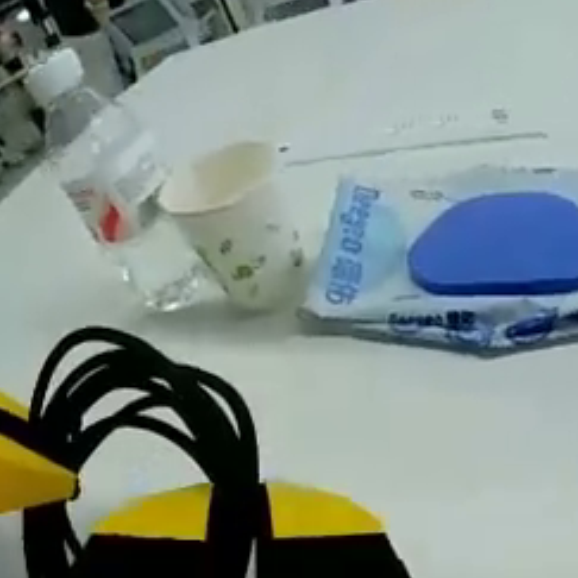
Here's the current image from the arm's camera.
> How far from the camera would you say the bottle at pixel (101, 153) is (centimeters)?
roughly 26.9 cm
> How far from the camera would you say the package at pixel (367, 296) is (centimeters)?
roughly 25.7 cm
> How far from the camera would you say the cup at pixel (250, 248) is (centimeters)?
roughly 26.1 cm
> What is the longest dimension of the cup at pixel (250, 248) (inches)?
roughly 3.7 in
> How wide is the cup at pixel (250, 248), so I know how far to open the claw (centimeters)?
roughly 5.3 cm
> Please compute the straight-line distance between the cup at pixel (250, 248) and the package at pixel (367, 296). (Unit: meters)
roughly 0.066 m
